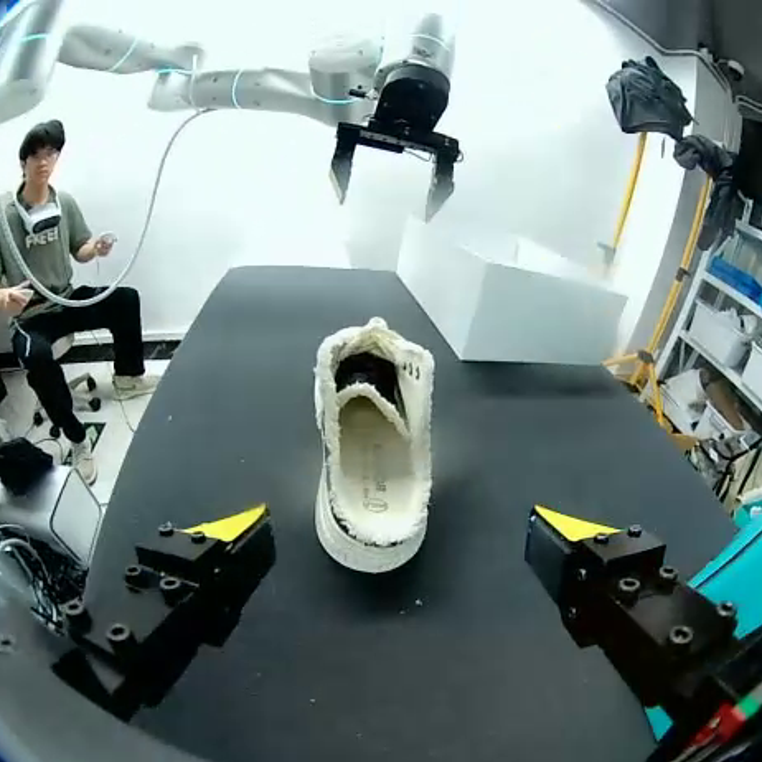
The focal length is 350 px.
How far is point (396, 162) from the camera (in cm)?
130.3
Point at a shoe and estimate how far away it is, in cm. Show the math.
Position in the image: (357, 465)
Endpoints: (324, 445), (429, 445)
Apparent size = 429 − 324 = 105 px
True size ≈ 7.1 cm
Distance = focal length × true size / apparent size = 350 × 7.1 / 105 = 23.7 cm
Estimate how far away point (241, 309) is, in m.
0.495
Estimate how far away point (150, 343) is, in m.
1.534
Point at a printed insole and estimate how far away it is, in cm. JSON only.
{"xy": [375, 493], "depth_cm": 24.0}
